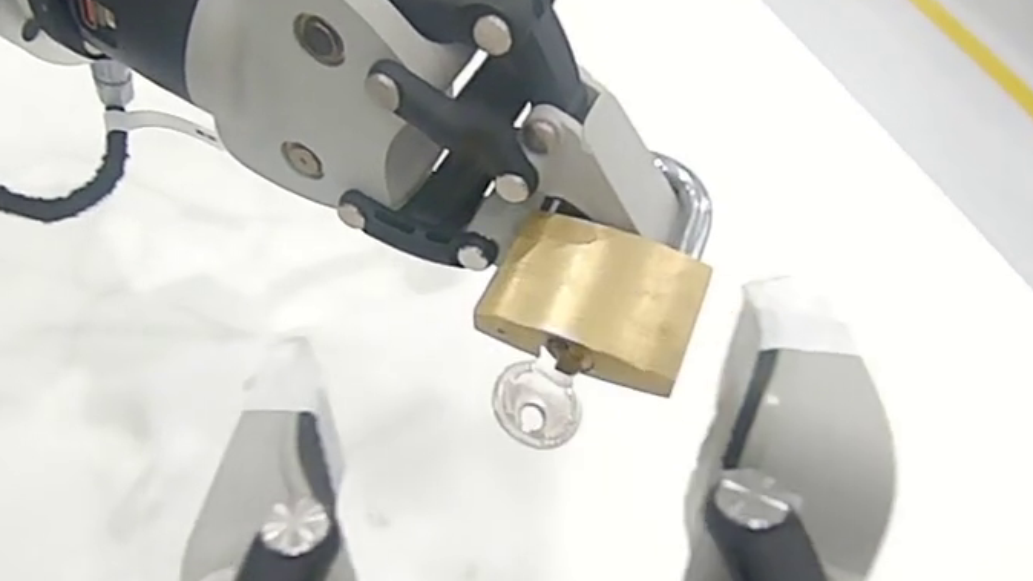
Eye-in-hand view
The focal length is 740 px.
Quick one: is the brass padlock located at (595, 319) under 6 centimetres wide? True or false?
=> true
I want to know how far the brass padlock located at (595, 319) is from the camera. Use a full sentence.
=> Relative to the camera, the brass padlock located at (595, 319) sits at a depth of 16.5 centimetres.
